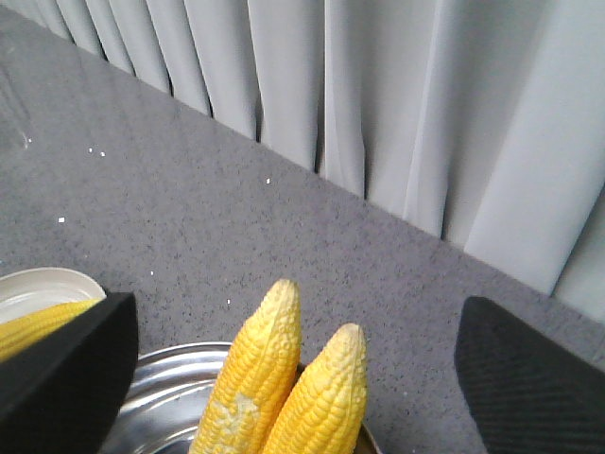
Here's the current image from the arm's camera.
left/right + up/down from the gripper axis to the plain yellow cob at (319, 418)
Right 11 mm / down 113 mm
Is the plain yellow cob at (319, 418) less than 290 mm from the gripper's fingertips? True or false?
True
